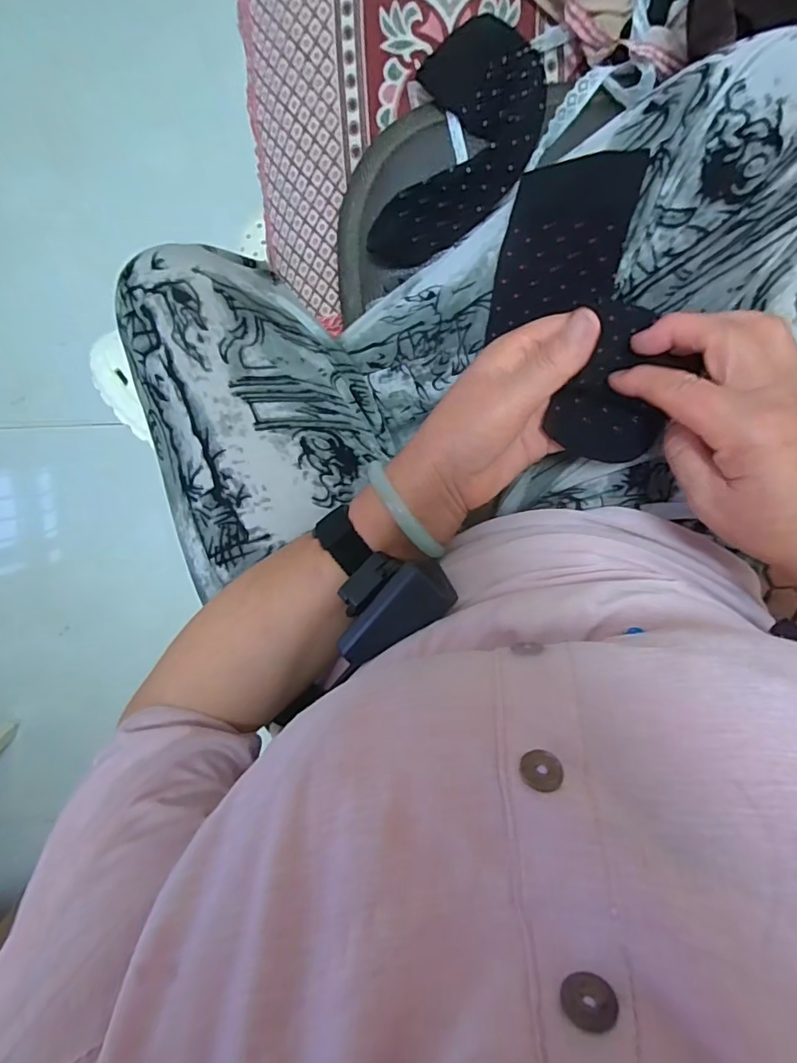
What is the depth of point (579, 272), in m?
0.282
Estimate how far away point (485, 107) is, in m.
0.350
